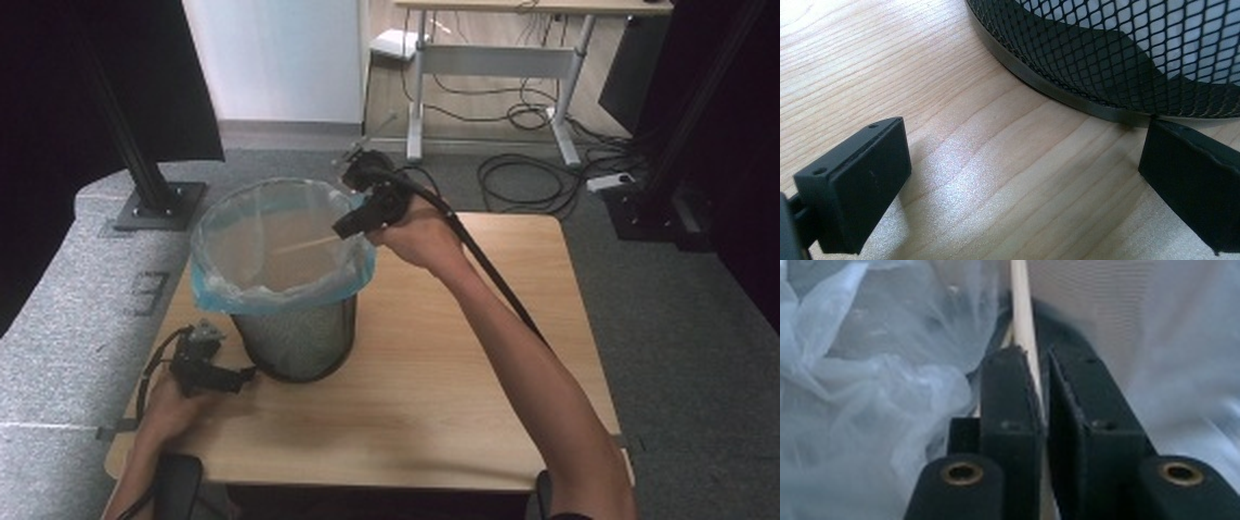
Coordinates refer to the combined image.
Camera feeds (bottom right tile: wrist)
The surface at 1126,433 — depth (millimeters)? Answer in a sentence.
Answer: Measured from the camera, the surface at 1126,433 is 76mm away.
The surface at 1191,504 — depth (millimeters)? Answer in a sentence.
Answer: Measured from the camera, the surface at 1191,504 is 65mm away.
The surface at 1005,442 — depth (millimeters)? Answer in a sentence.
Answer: Measured from the camera, the surface at 1005,442 is 76mm away.
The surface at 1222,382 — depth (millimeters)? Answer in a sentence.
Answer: Measured from the camera, the surface at 1222,382 is 137mm away.
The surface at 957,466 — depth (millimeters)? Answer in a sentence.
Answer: Measured from the camera, the surface at 957,466 is 72mm away.
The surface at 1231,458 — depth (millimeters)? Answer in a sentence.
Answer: Measured from the camera, the surface at 1231,458 is 125mm away.
